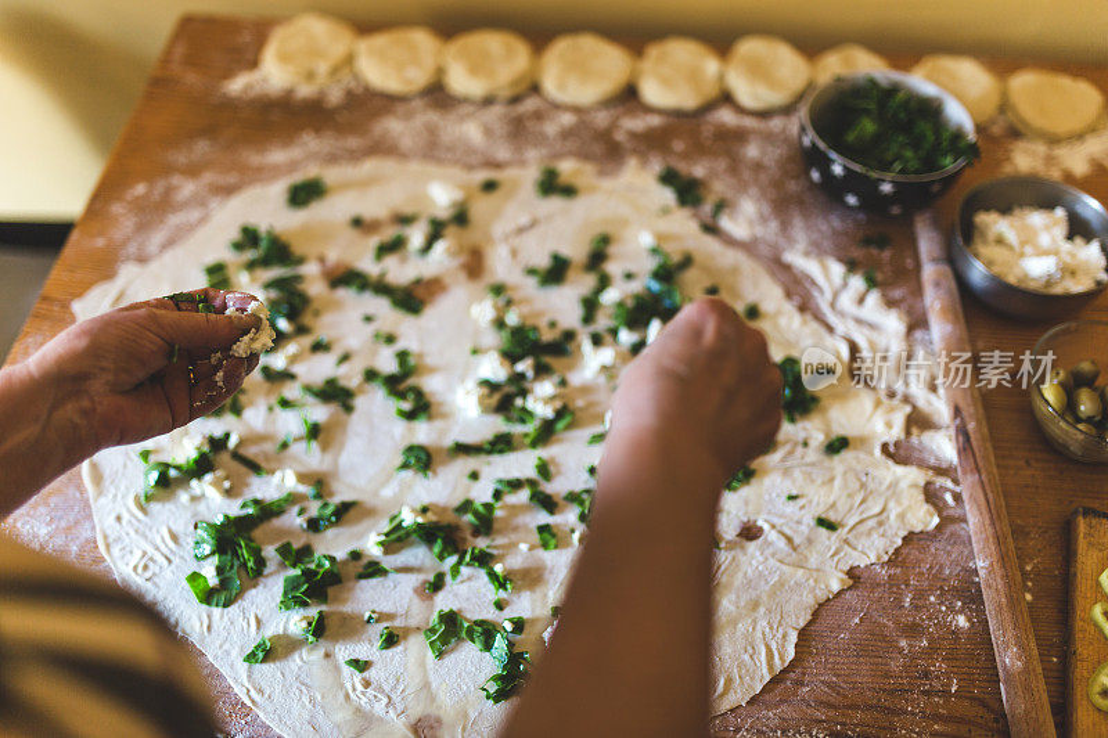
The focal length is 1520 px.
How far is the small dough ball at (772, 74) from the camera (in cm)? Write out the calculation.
Opposite edges: (722, 74), (812, 74)
Actual span: about 7.4 cm
Span in the image = 812 - 722 = 90 px
Depth = focal length * actual span / span in the image = 1520 * 7.4 / 90 = 125.0 cm
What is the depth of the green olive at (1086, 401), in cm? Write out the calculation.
Opposite edges: (1087, 387), (1087, 421)
Actual span: about 2.4 cm
Span in the image = 421 - 387 = 34 px
Depth = focal length * actual span / span in the image = 1520 * 2.4 / 34 = 107.3 cm
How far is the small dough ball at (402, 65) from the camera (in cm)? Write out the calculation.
Opposite edges: (352, 61), (439, 61)
Actual span: about 7.3 cm
Span in the image = 439 - 352 = 87 px
Depth = focal length * actual span / span in the image = 1520 * 7.3 / 87 = 127.5 cm
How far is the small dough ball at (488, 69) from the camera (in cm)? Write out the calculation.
Opposite edges: (441, 64), (535, 64)
Actual span: about 7.8 cm
Span in the image = 535 - 441 = 94 px
Depth = focal length * actual span / span in the image = 1520 * 7.8 / 94 = 126.1 cm
